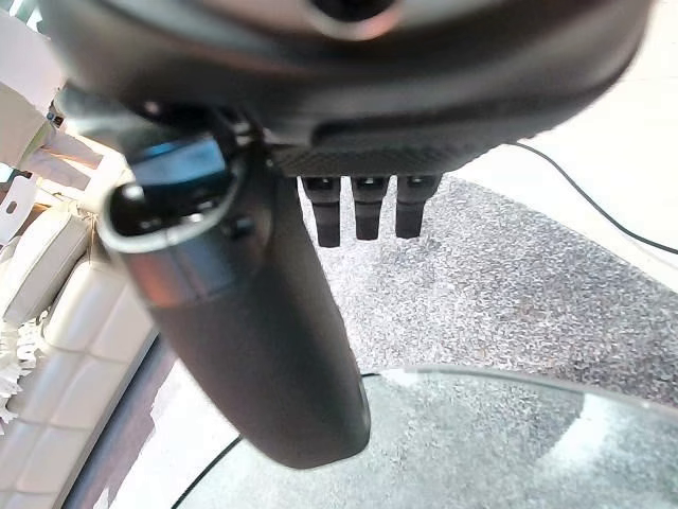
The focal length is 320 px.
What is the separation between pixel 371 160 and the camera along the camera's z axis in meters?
0.06

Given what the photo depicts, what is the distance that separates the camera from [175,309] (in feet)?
0.19

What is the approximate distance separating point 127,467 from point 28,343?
38.5cm

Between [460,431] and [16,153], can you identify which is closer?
[460,431]

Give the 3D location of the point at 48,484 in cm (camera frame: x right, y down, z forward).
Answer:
(-75.2, 57.0, 80.8)

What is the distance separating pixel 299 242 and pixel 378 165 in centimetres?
2.3

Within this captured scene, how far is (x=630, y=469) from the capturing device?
137 millimetres

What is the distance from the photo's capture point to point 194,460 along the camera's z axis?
0.64 metres

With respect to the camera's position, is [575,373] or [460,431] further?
[575,373]

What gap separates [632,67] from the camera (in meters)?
0.39

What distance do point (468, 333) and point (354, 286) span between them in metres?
0.22

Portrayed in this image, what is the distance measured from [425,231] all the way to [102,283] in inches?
31.05

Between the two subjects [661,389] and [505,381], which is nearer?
[505,381]

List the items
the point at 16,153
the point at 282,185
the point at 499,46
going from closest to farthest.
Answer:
1. the point at 499,46
2. the point at 282,185
3. the point at 16,153

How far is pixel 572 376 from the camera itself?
1.025 feet

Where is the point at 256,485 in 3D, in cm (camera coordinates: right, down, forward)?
(-5.0, 13.5, 19.5)

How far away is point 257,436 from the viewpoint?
0.08 m

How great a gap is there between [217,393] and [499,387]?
0.581ft

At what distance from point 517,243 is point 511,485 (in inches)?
11.99

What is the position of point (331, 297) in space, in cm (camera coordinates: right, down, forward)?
(-0.2, 0.9, 8.6)

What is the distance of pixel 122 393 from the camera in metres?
0.89

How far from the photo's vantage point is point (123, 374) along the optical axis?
0.87 metres

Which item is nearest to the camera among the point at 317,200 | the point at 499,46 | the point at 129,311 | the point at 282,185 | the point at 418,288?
the point at 499,46
